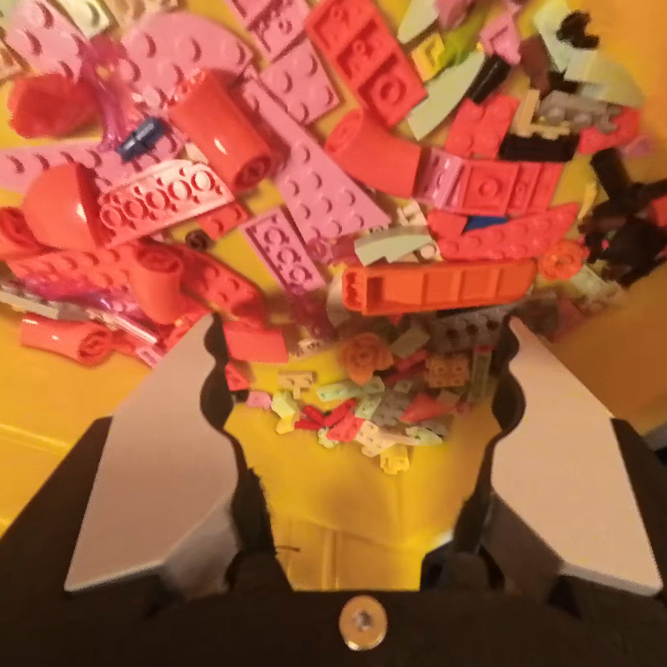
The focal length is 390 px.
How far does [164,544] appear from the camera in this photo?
0.06m

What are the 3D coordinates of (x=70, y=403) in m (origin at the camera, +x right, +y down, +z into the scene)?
(-0.096, 0.027, 0.155)

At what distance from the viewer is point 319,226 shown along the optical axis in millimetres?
135

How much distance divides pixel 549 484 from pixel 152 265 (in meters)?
0.13

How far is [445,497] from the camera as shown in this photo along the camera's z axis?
0.18 meters

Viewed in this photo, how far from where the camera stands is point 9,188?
135 mm

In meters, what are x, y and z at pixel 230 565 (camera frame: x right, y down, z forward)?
(-0.018, 0.042, 0.070)

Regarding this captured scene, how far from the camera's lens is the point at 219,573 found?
0.224 ft

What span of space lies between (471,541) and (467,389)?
66 mm

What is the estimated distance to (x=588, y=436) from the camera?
0.08 metres

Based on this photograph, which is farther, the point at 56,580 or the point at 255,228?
the point at 255,228

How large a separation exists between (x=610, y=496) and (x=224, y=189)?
12.5cm

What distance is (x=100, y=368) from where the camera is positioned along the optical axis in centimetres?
16.9

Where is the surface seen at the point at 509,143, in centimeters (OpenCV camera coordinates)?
(5.3, -5.7, 11.7)

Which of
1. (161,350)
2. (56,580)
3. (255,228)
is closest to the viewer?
(56,580)

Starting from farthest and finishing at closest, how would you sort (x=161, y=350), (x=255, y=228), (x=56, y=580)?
(x=161, y=350)
(x=255, y=228)
(x=56, y=580)

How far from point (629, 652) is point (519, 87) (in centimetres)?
13.0

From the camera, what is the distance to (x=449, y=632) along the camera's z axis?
46mm

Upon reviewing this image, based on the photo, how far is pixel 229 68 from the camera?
0.11 meters

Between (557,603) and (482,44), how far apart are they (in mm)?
129

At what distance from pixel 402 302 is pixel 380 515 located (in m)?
0.12
